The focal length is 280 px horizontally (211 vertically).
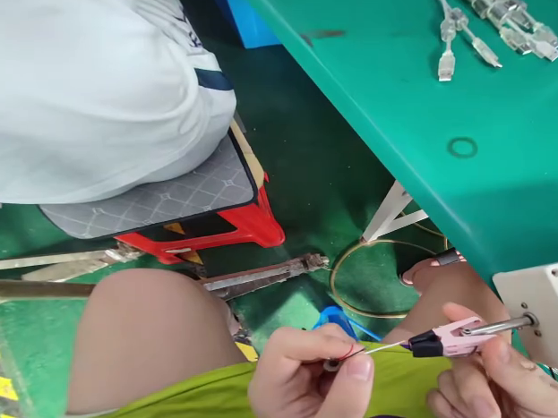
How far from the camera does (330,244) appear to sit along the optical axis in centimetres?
101.7

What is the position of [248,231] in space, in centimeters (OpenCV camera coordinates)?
(-8.5, 9.3, 91.8)

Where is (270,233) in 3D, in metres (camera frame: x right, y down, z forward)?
(-0.026, 0.111, 0.977)

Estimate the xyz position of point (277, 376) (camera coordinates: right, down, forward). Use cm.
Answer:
(-0.3, 11.8, 14.1)

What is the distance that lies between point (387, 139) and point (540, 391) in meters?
0.278

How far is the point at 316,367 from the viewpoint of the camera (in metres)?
0.163

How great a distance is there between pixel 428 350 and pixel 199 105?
1.613 ft

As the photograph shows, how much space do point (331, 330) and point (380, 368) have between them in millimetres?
292

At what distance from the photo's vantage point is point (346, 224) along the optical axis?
1050mm

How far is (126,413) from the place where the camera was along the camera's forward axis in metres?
0.282

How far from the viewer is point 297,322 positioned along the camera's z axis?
90.2 cm

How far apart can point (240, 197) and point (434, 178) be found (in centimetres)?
40.0

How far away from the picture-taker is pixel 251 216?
2.913ft

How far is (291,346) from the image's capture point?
0.141 m

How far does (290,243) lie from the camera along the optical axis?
1.099 m

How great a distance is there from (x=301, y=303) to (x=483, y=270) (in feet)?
2.738

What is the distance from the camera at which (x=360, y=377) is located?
129 millimetres
